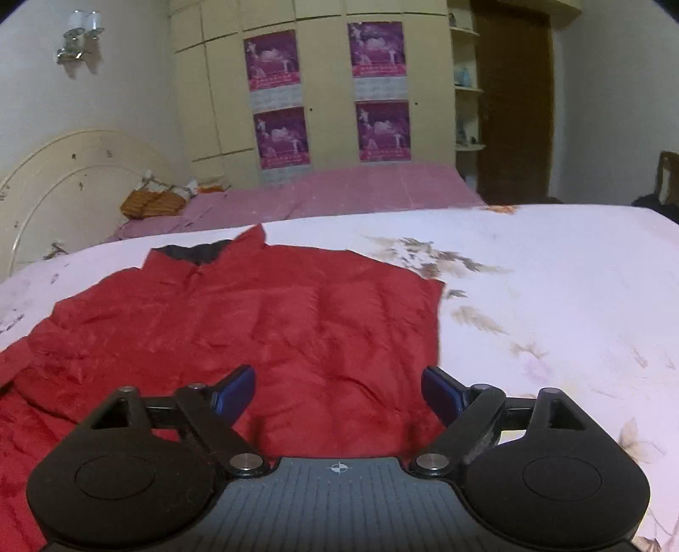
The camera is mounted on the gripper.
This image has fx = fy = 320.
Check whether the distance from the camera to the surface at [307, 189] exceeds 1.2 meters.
yes
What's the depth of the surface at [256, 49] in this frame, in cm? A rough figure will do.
It's roughly 167 centimeters from the lens.
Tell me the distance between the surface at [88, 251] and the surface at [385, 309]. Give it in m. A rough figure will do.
Straight line: 0.68 meters.
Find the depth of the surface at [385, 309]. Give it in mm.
293 millimeters or so.
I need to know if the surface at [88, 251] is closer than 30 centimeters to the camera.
no
